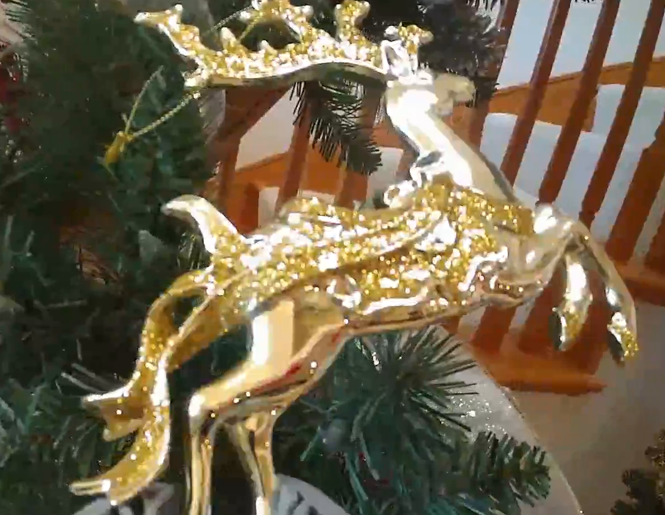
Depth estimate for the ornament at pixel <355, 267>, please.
The ornament at pixel <355, 267> has a depth from the camera of 11.4 centimetres.
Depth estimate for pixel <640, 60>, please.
Pixel <640, 60> has a depth from the camera of 87.3 centimetres.
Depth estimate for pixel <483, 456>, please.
Pixel <483, 456> has a depth from the camera of 20.4 centimetres.
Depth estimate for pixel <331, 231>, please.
Pixel <331, 231> has a depth from the camera of 11.8 centimetres.
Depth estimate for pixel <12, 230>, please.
Pixel <12, 230> has a depth from the camera of 21.4 centimetres.
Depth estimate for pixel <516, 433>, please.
Pixel <516, 433> has a depth from the camera of 24.3 centimetres.
